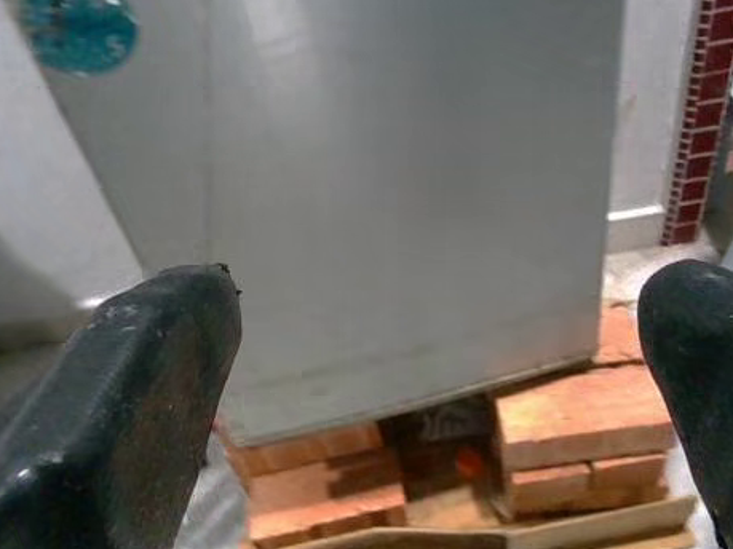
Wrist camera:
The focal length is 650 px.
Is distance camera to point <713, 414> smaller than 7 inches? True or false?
true
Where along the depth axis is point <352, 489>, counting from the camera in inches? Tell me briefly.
The depth at point <352, 489> is 34.9 inches.
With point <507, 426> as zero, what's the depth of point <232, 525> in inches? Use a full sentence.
The offset in depth of point <232, 525> relative to point <507, 426> is 7.5 inches.
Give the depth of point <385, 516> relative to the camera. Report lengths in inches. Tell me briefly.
Looking through the camera, point <385, 516> is about 34.1 inches away.
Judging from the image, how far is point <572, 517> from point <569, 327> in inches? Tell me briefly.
distance from point <572, 517> to point <569, 327> is roughly 10.1 inches
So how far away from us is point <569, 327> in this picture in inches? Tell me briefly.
The z-distance from the camera to point <569, 327> is 30.0 inches.
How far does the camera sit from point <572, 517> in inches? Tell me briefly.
The depth at point <572, 517> is 32.4 inches.
